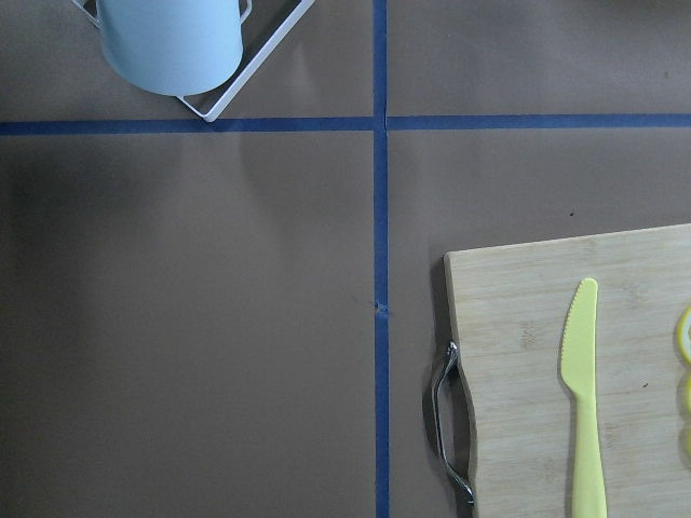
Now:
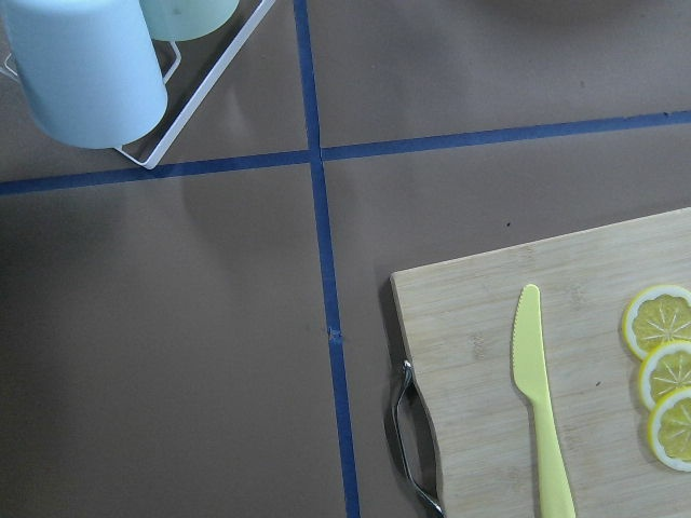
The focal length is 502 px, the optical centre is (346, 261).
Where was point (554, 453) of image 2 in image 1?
[592, 450]
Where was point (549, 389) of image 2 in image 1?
[595, 385]
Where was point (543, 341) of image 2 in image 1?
[595, 337]
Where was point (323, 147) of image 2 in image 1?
[389, 115]
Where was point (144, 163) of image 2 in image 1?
[205, 115]
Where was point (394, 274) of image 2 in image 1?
[450, 254]
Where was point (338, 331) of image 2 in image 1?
[385, 306]
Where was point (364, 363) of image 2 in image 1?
[409, 340]
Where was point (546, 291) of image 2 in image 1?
[605, 287]
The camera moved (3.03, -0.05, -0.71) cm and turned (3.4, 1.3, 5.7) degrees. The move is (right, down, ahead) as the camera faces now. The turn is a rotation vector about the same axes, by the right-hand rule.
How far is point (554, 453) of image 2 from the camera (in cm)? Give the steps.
In image 1: (592, 450)
Lens distortion: small
Without the rotation = (592, 450) rotated by (-3.4, -1.3, -5.7) degrees = (603, 457)
Shift in x = 603 - 554 = 49 px
Pixels from centre = 603 - 346 = 257 px
Depth = (focal length * move right - pixels from centre * move ahead) / shift = (502 * 3.03 - 257 * (-0.71)) / 49 = (1521.06 - (-182.47)) / 49 = 1703.53 / 49 = 34.8 cm
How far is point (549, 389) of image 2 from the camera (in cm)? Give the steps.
In image 1: (595, 385)
Lens distortion: small
Without the rotation = (595, 385) rotated by (-3.4, -1.3, -5.7) degrees = (597, 390)
Shift in x = 597 - 549 = 48 px
Pixels from centre = 597 - 346 = 251 px
Depth = (focal length * move right - pixels from centre * move ahead) / shift = (502 * 3.03 - 251 * (-0.71)) / 48 = (1521.06 - (-178.21)) / 48 = 1699.27 / 48 = 35.4 cm
